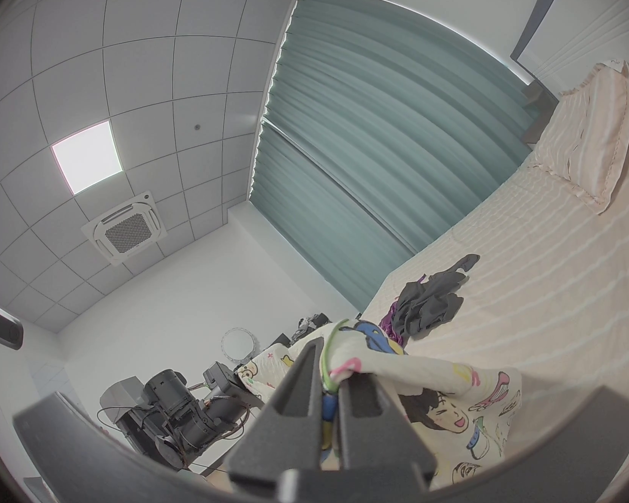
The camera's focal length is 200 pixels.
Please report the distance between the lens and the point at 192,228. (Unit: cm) 293.2 centimetres
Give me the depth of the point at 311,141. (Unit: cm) 201.0 centimetres
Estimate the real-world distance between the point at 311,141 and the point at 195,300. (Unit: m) 2.755 metres
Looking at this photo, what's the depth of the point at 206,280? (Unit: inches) 115.4 inches
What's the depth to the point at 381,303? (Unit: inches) 55.5 inches
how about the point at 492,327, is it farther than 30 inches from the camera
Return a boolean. false
